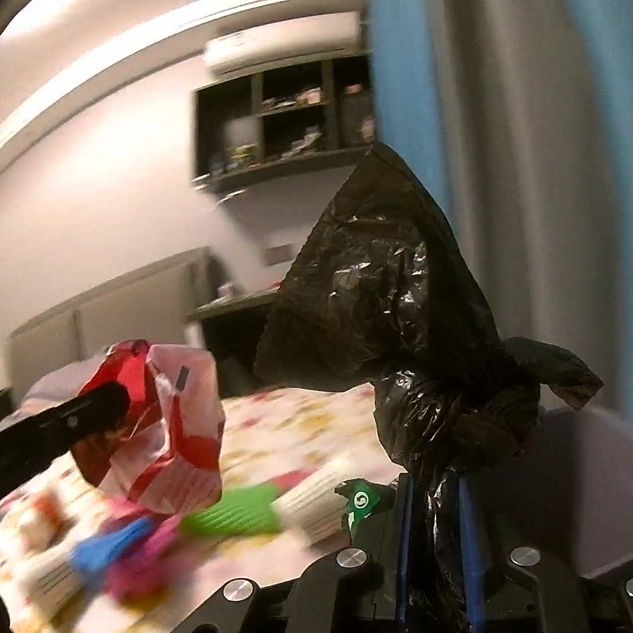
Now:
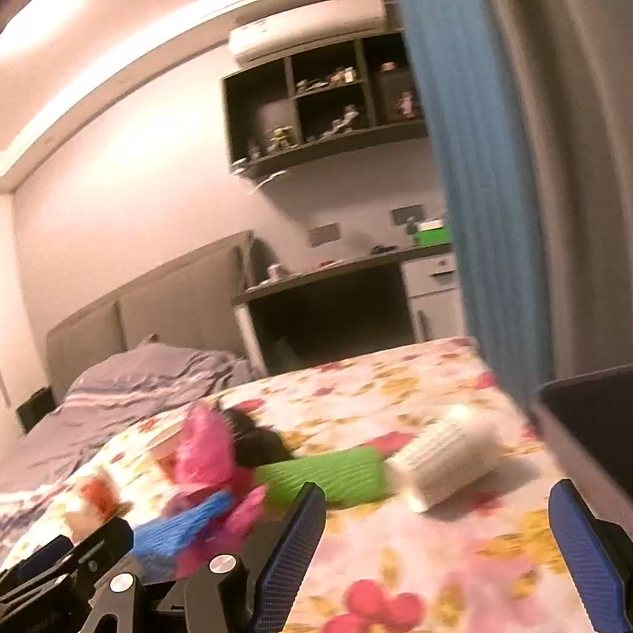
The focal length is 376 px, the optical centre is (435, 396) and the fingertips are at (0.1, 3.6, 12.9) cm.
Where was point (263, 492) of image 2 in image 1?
[177, 520]
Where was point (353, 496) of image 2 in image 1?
[252, 528]
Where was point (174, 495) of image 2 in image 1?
[108, 515]
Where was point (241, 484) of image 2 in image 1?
[162, 510]
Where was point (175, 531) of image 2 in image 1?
[105, 549]
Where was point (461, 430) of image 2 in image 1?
[347, 474]
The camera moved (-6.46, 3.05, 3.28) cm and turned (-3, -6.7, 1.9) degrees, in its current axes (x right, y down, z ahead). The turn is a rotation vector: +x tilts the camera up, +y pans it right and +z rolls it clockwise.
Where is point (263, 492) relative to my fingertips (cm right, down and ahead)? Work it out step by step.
Match in image 1: (177, 520)
Lens distortion: too large to triangulate
Depth ≈ 27.3 cm
Right of the camera ≈ -13.9 cm
Down from the camera ≈ 7.8 cm
From the fingertips = (right, down, depth) - fingertips = (-13.9, 7.8, 27.3) - (0.1, 3.6, 12.9) = (-14.0, 4.2, 14.4) cm
Between the fingers? no
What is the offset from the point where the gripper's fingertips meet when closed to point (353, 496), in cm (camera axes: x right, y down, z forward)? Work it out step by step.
Match in image 1: (252, 528)
Lens distortion: too large to triangulate
Depth ≈ 31.0 cm
Right of the camera ≈ -7.0 cm
Down from the camera ≈ 8.6 cm
From the fingertips = (right, down, depth) - fingertips = (-7.0, 8.6, 31.0) - (0.1, 3.6, 12.9) = (-7.1, 5.0, 18.1) cm
Between the fingers? no
